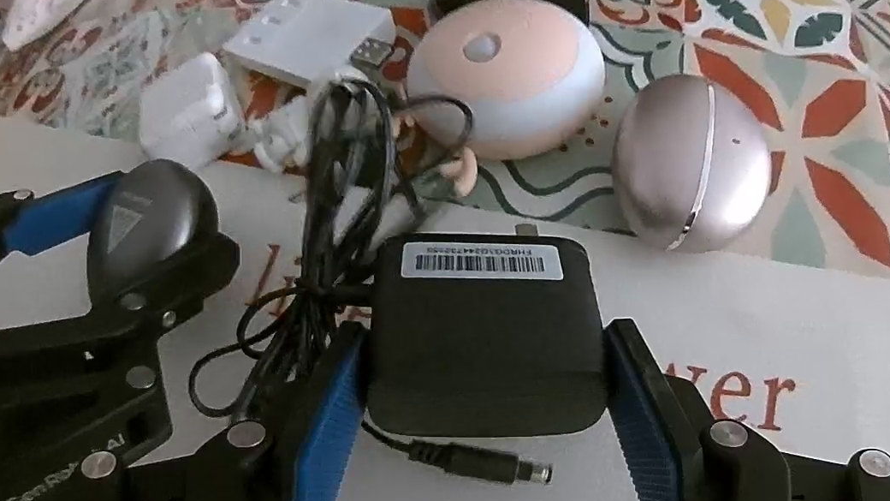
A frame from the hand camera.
**Question:** A robot reported the pink-topped dome as the more distant object compared with the black power adapter. Was that report accurate?
**Answer:** yes

**Question:** In a per-half count of items, which half's total, right or left, does the metallic egg-shaped case @ (692, 171) not add to?
**Answer:** left

**Question:** A scanner reads this picture one horizontal line at a time, beginning with the top line. Which of the black power adapter or the pink-topped dome does it reach first?
**Answer:** the pink-topped dome

